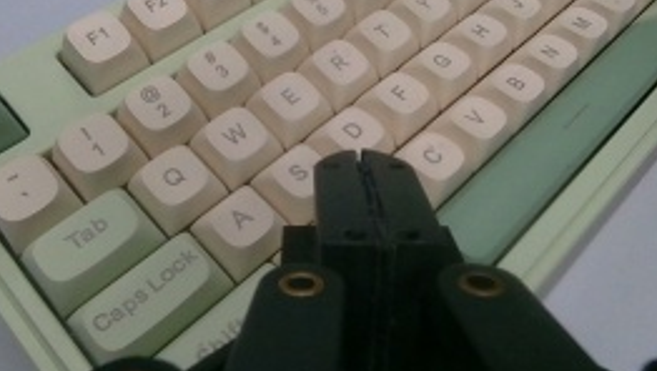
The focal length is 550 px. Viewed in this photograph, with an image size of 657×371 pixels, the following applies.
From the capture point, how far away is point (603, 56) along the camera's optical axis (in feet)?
0.560

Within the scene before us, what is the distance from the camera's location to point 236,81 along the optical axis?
14.3 centimetres

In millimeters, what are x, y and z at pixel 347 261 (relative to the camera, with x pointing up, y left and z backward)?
(-10, -2, -76)

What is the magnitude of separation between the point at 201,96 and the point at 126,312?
0.059 meters

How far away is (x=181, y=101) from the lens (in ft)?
0.450

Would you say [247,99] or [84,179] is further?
[247,99]

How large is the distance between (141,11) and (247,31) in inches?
1.17

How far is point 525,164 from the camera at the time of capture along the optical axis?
14.4 centimetres

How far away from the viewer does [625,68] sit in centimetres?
16.6

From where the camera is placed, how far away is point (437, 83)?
15.4 centimetres

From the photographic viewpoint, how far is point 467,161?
143mm

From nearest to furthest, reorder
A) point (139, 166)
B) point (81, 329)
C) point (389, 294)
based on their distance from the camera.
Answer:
point (389, 294)
point (81, 329)
point (139, 166)

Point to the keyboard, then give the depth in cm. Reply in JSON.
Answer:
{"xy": [372, 53], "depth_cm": 15.8}

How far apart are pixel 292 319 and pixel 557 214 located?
0.334 ft

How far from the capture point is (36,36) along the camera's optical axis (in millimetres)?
191

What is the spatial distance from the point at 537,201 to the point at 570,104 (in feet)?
0.113

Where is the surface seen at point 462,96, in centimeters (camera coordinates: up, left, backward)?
(2.6, -3.9, -15.9)

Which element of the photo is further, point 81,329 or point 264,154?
point 264,154
